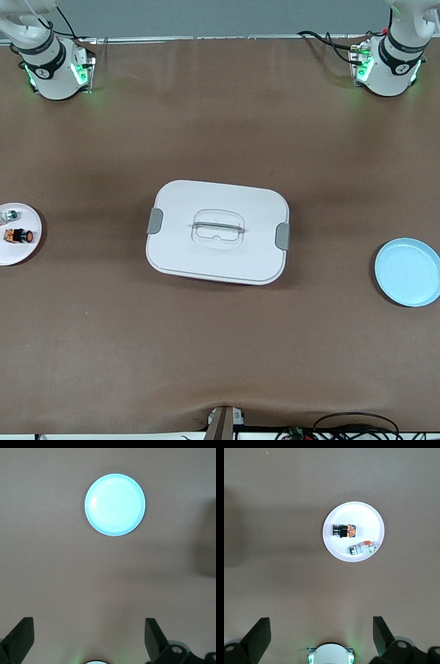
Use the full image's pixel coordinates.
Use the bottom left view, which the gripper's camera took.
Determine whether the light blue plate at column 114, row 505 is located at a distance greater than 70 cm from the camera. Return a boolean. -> False
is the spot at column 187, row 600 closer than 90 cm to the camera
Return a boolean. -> True
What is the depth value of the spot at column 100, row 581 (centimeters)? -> About 65.0 cm.
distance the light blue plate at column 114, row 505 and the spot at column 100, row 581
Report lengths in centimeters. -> About 25.8 cm.
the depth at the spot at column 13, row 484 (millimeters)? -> About 586 mm.
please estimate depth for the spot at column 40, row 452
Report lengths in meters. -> About 0.567 m.
